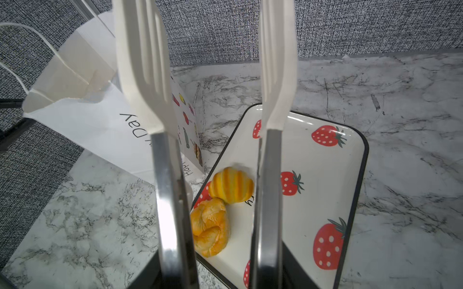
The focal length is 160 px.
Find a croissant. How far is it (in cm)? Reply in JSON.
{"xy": [231, 185], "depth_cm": 31.1}
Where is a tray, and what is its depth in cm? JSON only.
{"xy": [325, 175], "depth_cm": 31.9}
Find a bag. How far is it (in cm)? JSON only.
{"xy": [100, 120], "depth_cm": 20.4}
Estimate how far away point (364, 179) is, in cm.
30.1
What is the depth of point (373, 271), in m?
0.243
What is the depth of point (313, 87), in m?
0.432
